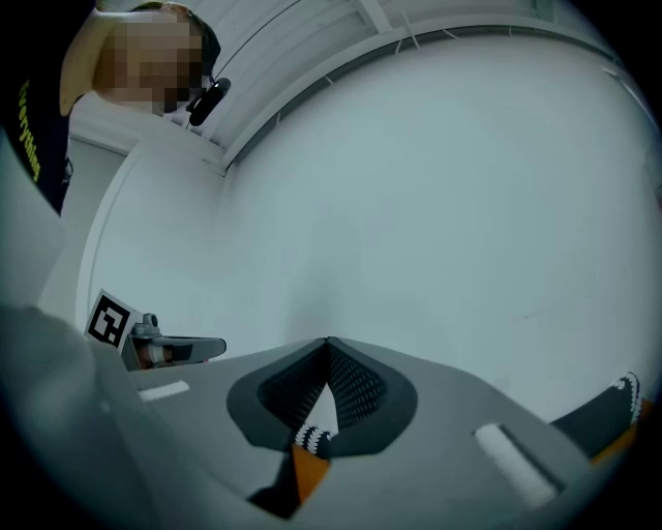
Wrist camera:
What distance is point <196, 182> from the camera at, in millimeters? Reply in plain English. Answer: From where the picture was taken, point <196, 182> is about 1085 mm away.
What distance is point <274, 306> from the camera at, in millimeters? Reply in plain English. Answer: From where the picture was taken, point <274, 306> is about 716 mm away.
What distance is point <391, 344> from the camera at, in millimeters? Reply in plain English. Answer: From where the picture was taken, point <391, 344> is about 421 mm away.
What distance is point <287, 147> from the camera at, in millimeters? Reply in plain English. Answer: From where the picture was taken, point <287, 147> is about 905 mm away.
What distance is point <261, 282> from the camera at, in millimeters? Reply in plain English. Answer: From where the picture was taken, point <261, 282> is about 803 mm away.
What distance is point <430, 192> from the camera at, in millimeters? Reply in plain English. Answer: From where the picture was taken, point <430, 192> is about 418 mm away.
